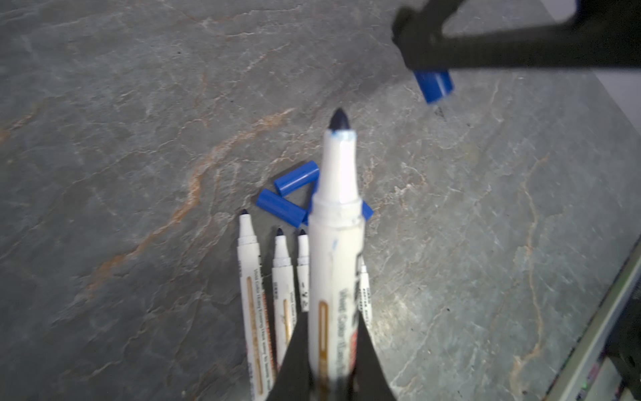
Prompt: What's the depth to the surface at (168, 96)?
(A) 32 inches (B) 7 inches (C) 11 inches (D) 19 inches
Response: (B)

Prompt: Quick check: how far is the surface at (533, 367) from the pen at (335, 243)?
(A) 10 inches (B) 19 inches
Response: (A)

Prompt: Need depth of the pen at (335, 243) from the camera.
(A) 1 inch (B) 2 inches (C) 4 inches
Response: (B)

Prompt: Tell me the distance between the surface at (493, 162) and the surface at (490, 311).
(A) 6 inches (B) 10 inches
Response: (A)

Prompt: Of the surface at (493, 162) and the surface at (539, 361), is the latter farther from the camera?
(A) Yes (B) No
Response: (B)

Prompt: Depth reading at the surface at (113, 27)?
(A) 20 inches (B) 4 inches (C) 7 inches (D) 12 inches
Response: (C)

Prompt: For the log: distance between the surface at (130, 335) and the surface at (539, 361)?
(A) 12 inches (B) 8 inches
Response: (A)

